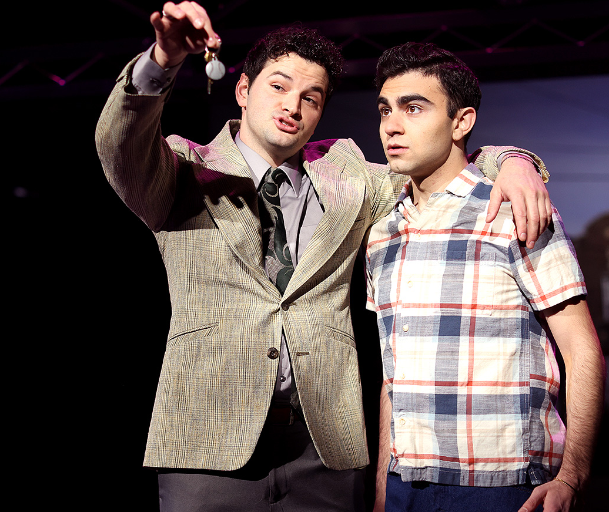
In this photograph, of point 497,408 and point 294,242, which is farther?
point 294,242

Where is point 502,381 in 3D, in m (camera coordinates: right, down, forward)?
(0.47, 0.30, 1.45)

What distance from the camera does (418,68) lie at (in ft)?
5.71

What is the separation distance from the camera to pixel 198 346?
161 cm

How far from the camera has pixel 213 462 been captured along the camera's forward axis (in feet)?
5.06

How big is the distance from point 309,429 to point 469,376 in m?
0.44

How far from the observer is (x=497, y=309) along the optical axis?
1.48 meters

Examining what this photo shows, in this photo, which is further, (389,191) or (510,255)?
(389,191)

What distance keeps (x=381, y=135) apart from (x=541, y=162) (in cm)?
47

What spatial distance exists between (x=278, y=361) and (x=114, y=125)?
699 mm

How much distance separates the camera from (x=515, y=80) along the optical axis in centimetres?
316

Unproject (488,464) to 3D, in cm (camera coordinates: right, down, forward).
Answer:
(42, 48, 142)

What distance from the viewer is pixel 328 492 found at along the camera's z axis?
167 centimetres

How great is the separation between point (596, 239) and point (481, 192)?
1759 cm

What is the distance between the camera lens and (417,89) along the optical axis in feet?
5.61

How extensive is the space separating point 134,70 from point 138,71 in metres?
0.01

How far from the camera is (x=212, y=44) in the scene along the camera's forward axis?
129 cm

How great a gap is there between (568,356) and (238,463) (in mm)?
831

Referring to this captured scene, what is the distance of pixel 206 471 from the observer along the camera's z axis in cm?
158

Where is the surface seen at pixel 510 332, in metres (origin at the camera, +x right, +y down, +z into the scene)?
(0.49, 0.18, 1.47)

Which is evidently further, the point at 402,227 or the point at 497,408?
the point at 402,227
